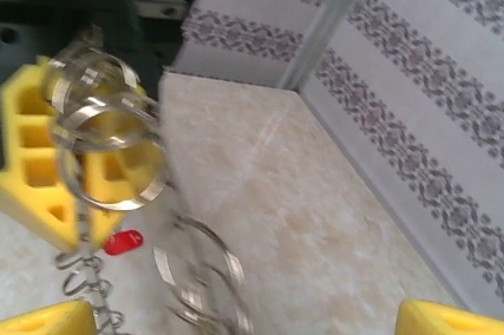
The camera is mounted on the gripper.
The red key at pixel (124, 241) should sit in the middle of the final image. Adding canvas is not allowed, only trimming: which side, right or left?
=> right
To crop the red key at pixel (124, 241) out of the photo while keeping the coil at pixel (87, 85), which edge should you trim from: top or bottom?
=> bottom
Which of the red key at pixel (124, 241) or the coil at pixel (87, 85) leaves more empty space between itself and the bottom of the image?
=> the coil
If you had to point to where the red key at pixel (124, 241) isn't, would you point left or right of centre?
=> right
